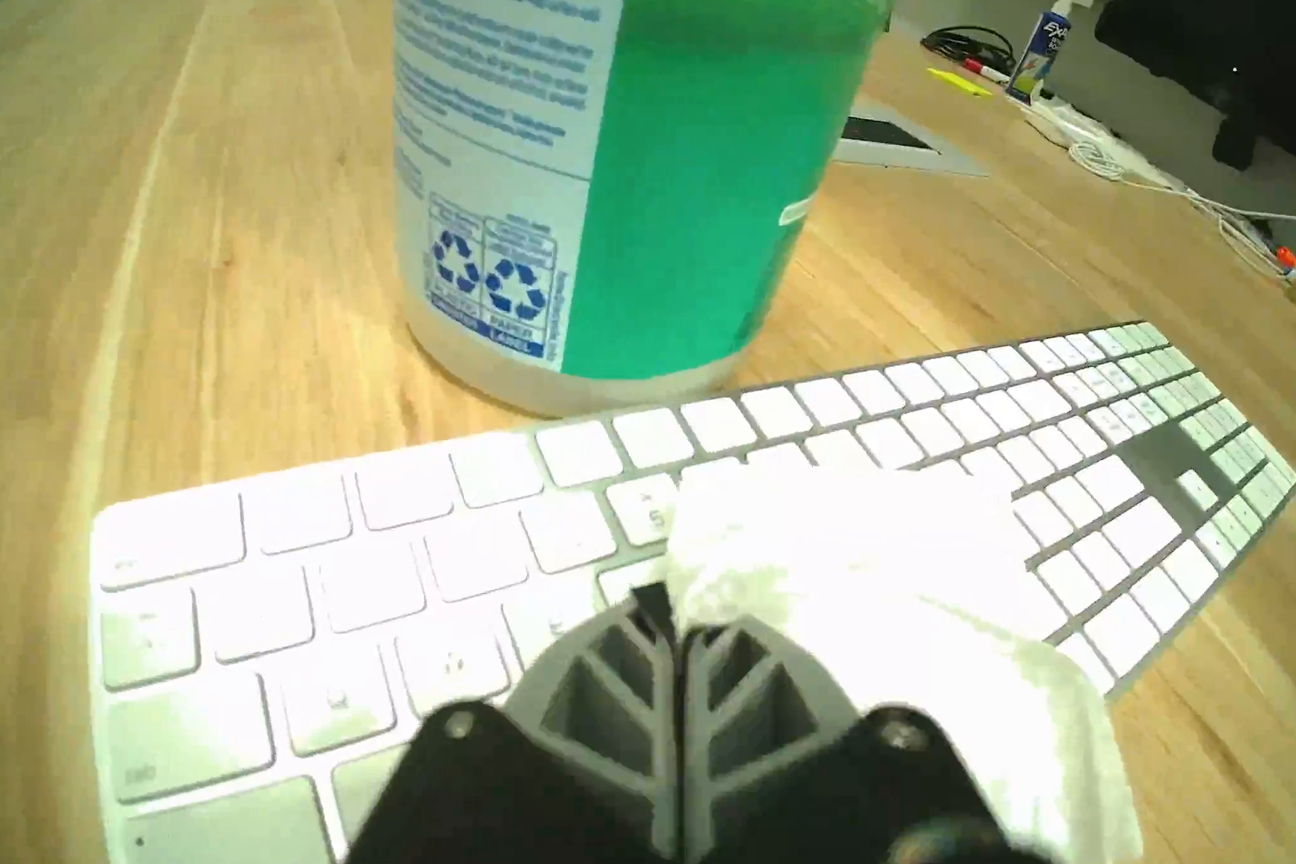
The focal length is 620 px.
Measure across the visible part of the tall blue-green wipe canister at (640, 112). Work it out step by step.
Physical size ≈ 9.7 cm
Endpoints: (393, 112), (848, 112)
Size in pixels = 848 - 393 = 455 px
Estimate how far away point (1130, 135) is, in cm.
94.5
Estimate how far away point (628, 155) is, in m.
0.109
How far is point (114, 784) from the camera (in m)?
0.072
